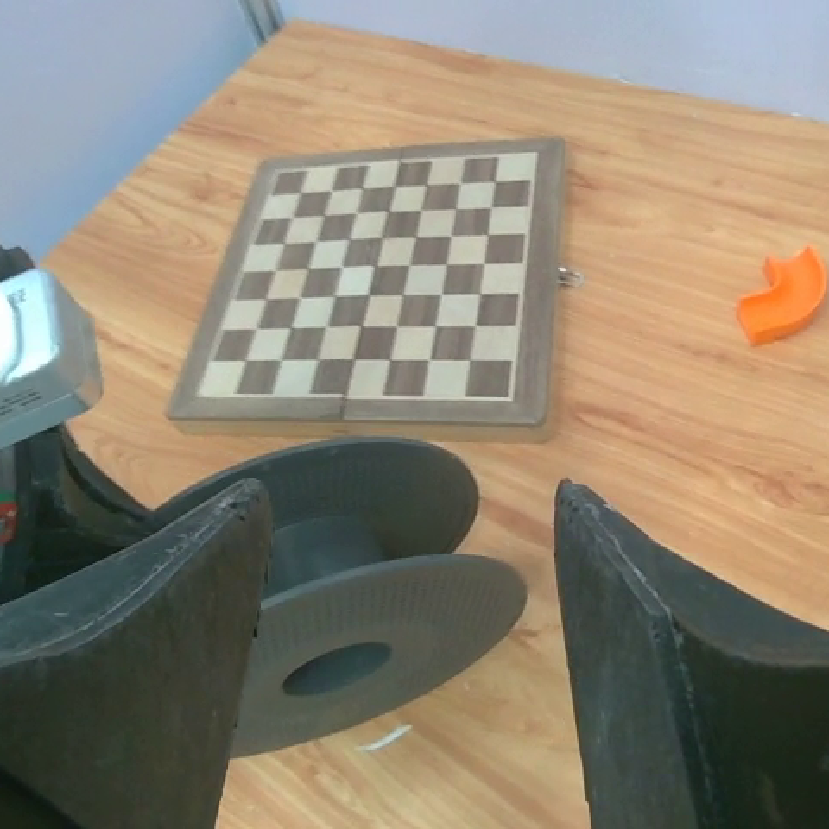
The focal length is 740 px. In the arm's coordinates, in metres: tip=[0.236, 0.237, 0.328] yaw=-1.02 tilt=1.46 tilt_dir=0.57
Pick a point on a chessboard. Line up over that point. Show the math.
Chessboard: pixel (377, 323)
Going straight down, the gripper lands at: (535, 751)
Offset right in the image ≈ -0.095 m
Offset up in the image ≈ 0.298 m
Image right, in the arm's axes = (cos(yaw), sin(yaw)) = (cos(-1.02), sin(-1.02)) = (0.523, -0.852)
Image up, in the arm's axes = (-sin(yaw), cos(yaw)) = (0.852, 0.523)
Move = offset right × image right + offset up × image up = -0.095 × (0.523, -0.852) + 0.298 × (0.852, 0.523) = (0.204, 0.237) m
Target = tip + move = (0.236, 0.237) + (0.204, 0.237) = (0.440, 0.474) m
Distance to move = √(0.204² + 0.237²) = 0.313 m
Lined up to begin with (within 0.02 m)? 0.313 ≥ 0.02, so no
